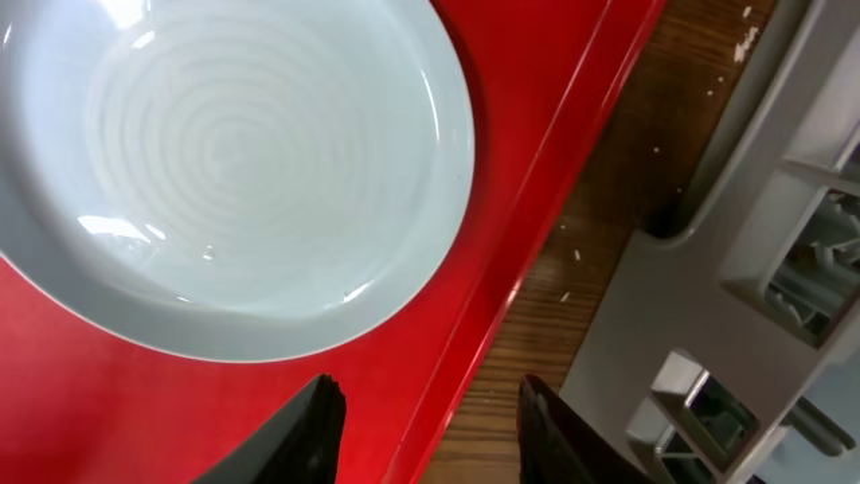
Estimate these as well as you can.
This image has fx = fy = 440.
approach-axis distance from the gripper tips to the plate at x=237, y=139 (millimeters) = 105
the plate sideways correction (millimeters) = 78 to the left
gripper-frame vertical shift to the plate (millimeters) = 33 up
